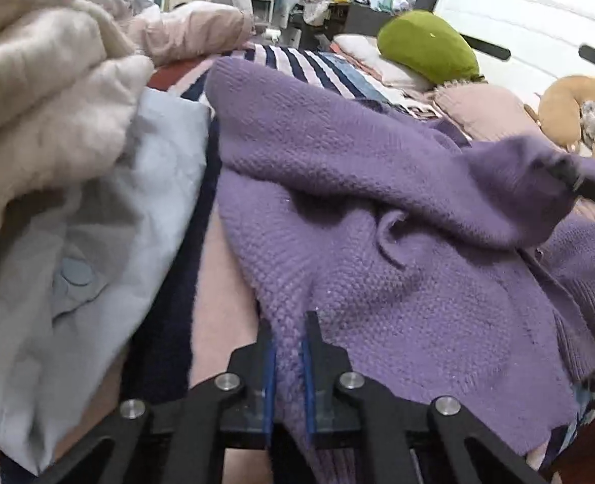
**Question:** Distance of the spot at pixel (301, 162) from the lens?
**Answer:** About 0.203 m.

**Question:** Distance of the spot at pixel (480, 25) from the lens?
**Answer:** About 0.888 m.

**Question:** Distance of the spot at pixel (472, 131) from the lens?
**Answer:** About 0.579 m.

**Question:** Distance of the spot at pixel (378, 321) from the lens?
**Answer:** About 0.155 m.

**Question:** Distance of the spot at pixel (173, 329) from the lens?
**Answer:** About 0.148 m.

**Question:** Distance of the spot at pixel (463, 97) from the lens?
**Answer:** About 0.646 m.

